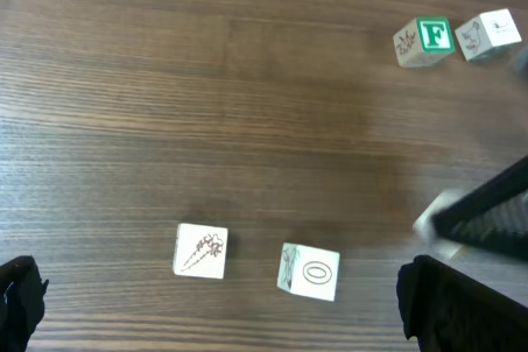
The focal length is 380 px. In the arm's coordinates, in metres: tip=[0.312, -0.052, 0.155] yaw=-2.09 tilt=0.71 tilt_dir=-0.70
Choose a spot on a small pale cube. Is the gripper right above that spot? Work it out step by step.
Small pale cube: pixel (201, 239)
Spot straight below the gripper: (188, 253)
Gap right in the image ≈ 0.007 m
Gap up in the image ≈ 0.008 m
Image right, in the arm's axes = (cos(yaw), sin(yaw)) = (cos(-2.09), sin(-2.09)) = (-0.496, -0.868)
Image up, in the arm's axes = (-sin(yaw), cos(yaw)) = (0.868, -0.496)
Move = gap right · image right + gap up · image up = 0.007 · (-0.496, -0.868) + 0.008 · (0.868, -0.496) = (0.003, -0.010) m
Target = tip + move = (0.312, -0.052) + (0.003, -0.010) = (0.315, -0.062) m
Length of the move = √(0.003² + (-0.010)²) = 0.010 m
Lined up (within 0.02 m)? 0.010 < 0.02, so yes
